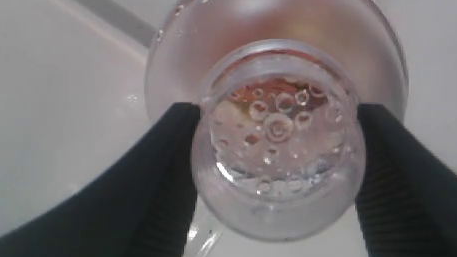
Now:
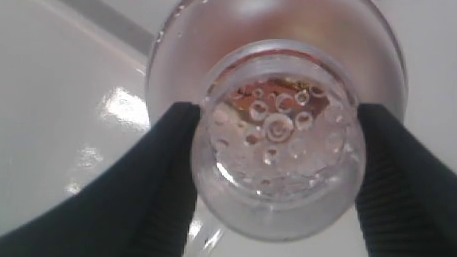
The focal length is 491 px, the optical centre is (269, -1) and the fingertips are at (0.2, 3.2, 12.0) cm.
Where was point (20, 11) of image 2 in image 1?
[33, 9]
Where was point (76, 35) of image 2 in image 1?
[86, 32]
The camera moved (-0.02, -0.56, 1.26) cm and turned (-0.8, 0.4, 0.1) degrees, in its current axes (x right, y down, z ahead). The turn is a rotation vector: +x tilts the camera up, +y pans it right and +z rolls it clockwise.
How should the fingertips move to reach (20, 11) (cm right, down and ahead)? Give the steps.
Same point in image 1: (33, 9)
Lens distortion: small
Without the rotation = (33, 9) rotated by (0.8, -0.4, -0.1) degrees = (29, 3)
Parallax in x = 29 - 20 = 9 px, too small to triangulate
Depth by eye ~ 32.7 cm
Right of the camera ~ -16.4 cm
Down from the camera ~ 0.8 cm
Offset = (right, down, depth) - fingertips = (-16.4, 0.8, 32.7) - (0.2, 3.2, 12.0) = (-16.6, -2.4, 20.7) cm
Would closing now pinch that exact spot? no
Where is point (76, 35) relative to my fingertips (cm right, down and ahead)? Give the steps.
Same point in image 1: (86, 32)
Lens distortion: small
Without the rotation = (86, 32) rotated by (0.8, -0.4, -0.1) degrees = (82, 26)
Parallax in y = 26 - 35 = -9 px, too small to triangulate
Depth by eye ~ 32.7 cm
Right of the camera = (x - centre x) * depth / focal length = (76 - 269) * 32.7 / 491 = -12.9 cm
Down from the camera = (y - centre y) * depth / focal length = (35 - (-1)) * 32.7 / 491 = 2.4 cm
Offset = (right, down, depth) - fingertips = (-12.9, 2.4, 32.7) - (0.2, 3.2, 12.0) = (-13.1, -0.8, 20.7) cm
Would closing now pinch that exact spot? no
